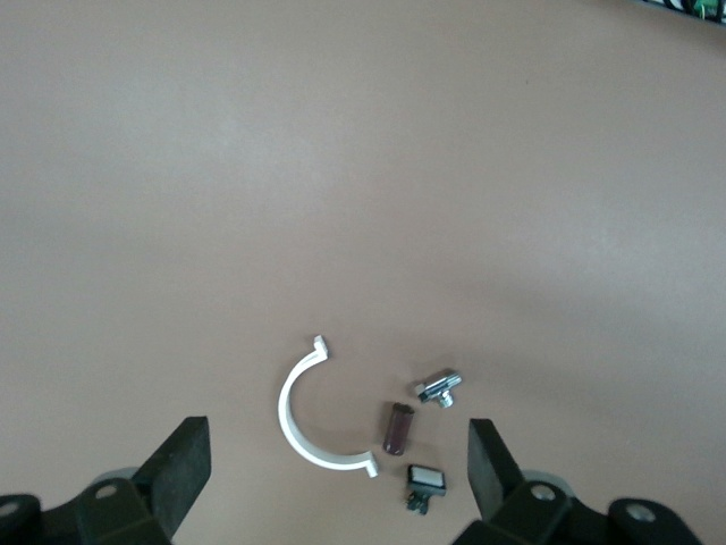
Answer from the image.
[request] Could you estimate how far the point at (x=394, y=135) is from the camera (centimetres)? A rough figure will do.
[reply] 54
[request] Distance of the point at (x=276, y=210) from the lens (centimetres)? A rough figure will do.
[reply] 55
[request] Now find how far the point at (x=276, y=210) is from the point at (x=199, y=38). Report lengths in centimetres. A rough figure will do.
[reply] 22
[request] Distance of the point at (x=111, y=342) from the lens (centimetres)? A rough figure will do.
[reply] 59
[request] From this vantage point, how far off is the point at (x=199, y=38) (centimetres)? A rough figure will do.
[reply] 53
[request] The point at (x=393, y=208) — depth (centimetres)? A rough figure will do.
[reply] 55
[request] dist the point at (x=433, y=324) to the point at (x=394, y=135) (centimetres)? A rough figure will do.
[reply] 24
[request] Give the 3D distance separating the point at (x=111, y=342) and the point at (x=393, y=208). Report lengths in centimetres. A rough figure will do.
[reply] 41
